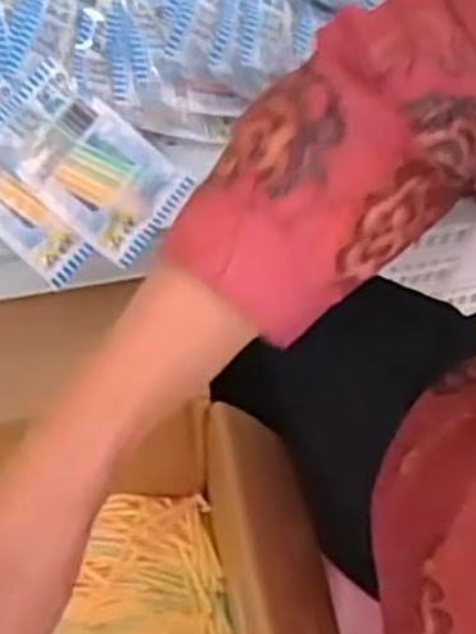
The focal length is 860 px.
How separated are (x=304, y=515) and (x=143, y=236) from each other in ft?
0.686

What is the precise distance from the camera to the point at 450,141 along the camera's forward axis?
333 millimetres

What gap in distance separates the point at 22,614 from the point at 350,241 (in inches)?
7.40

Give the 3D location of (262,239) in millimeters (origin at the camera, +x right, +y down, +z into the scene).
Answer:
(9, -30, 331)

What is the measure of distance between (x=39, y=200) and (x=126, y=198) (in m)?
0.046

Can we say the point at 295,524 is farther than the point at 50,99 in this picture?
Yes

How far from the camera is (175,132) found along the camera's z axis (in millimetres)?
475

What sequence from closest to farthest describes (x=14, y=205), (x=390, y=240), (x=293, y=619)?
1. (x=390, y=240)
2. (x=14, y=205)
3. (x=293, y=619)

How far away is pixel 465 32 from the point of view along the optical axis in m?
0.299

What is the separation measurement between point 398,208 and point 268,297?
0.216 ft

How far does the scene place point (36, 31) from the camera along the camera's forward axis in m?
0.454

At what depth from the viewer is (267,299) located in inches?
13.75

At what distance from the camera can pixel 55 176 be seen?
438mm

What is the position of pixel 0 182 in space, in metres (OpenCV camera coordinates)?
(-0.123, -0.070, 0.433)

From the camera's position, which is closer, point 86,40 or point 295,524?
point 86,40

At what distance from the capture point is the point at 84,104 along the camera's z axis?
0.450 metres

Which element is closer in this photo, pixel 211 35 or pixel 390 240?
pixel 390 240

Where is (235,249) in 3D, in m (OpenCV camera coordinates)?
(-0.001, -0.026, 0.327)

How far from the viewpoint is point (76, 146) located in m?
0.449

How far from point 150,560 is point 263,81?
356 millimetres

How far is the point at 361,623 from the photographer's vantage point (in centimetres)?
60.4

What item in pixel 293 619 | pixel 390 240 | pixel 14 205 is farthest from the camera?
pixel 293 619

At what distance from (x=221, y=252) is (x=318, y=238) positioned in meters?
0.044
